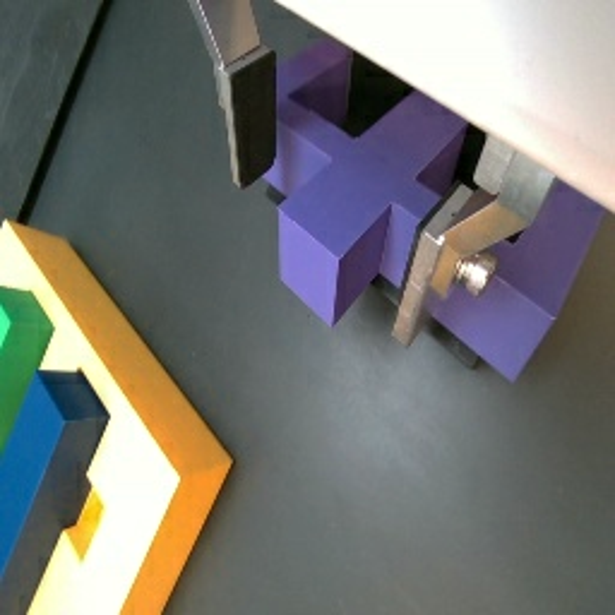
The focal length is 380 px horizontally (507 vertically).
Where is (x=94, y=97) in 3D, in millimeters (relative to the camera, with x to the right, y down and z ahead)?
(-193, -150, 350)

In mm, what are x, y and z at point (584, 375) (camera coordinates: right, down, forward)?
(135, 23, 177)

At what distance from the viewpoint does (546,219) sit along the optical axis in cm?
14.6

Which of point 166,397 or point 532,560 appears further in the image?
point 166,397

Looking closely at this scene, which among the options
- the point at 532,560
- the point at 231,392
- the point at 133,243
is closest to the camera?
the point at 532,560

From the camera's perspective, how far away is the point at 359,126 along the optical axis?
0.751 ft

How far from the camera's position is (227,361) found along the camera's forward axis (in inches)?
10.26

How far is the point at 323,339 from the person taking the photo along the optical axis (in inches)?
9.18

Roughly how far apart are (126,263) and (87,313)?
0.179 feet

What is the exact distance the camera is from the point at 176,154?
299 mm

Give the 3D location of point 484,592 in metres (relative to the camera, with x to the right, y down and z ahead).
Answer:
(0.091, 0.105, 0.185)

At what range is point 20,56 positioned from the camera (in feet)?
1.108

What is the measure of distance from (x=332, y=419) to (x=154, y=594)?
14.2 cm

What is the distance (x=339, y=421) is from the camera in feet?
0.735

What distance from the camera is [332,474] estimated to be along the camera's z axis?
0.729 ft

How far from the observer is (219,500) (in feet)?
0.827

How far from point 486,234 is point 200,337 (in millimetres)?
210

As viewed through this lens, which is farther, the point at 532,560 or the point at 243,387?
the point at 243,387

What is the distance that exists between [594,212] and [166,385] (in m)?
0.250

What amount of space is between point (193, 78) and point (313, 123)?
0.174m

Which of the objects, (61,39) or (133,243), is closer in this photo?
(133,243)

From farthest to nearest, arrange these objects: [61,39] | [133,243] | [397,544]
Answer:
[61,39], [133,243], [397,544]
